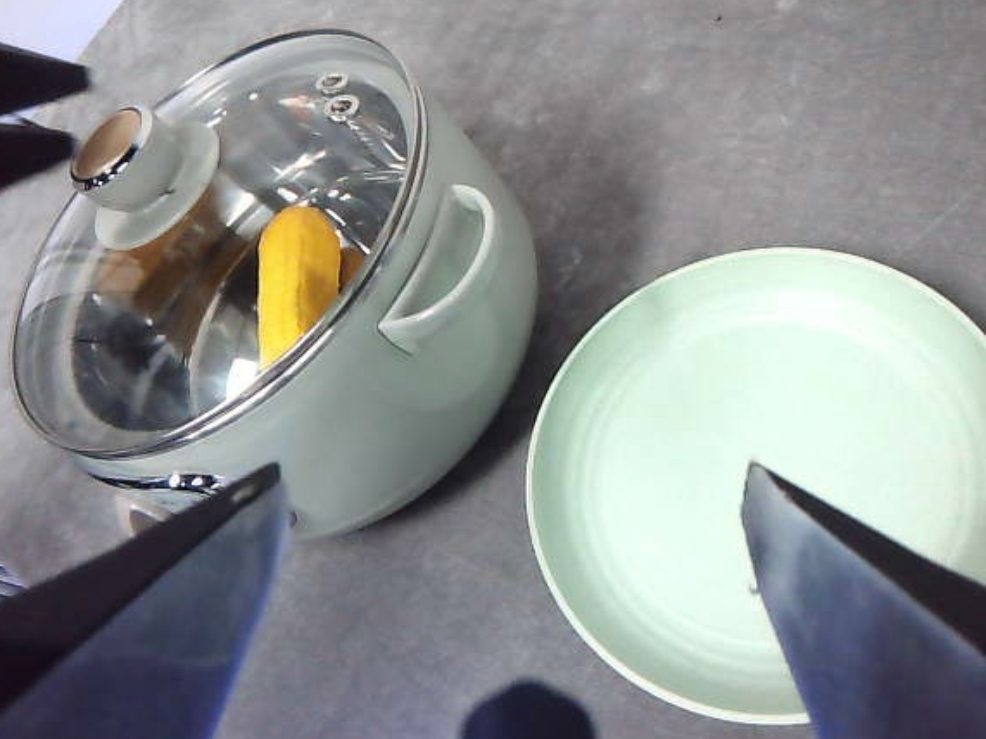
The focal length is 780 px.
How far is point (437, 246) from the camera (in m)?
0.327
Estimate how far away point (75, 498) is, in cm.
53.8
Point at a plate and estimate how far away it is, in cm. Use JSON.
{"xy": [807, 361], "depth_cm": 34.9}
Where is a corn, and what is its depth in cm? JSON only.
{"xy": [297, 249], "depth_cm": 42.3}
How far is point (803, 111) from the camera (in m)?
0.424
